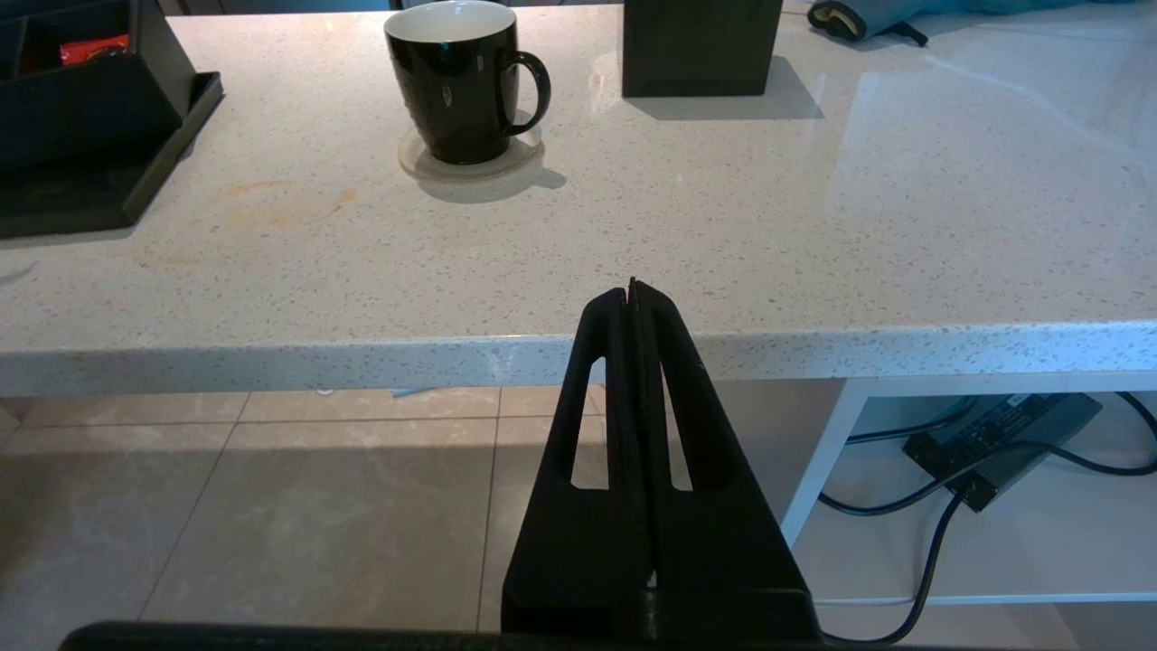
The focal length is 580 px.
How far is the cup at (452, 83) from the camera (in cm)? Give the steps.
Actual size ≈ 9.1 cm
Edge pixels: (404, 100), (532, 55)
Size in pixels = √((532 − 404)² + (100 − 55)²) = 136 px
Depth = focal length × actual size ÷ size in pixels = 580 × 9.1 ÷ 136 = 38.8 cm
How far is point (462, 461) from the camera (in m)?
1.204
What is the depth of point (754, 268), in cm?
32.2
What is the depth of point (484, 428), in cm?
125.4
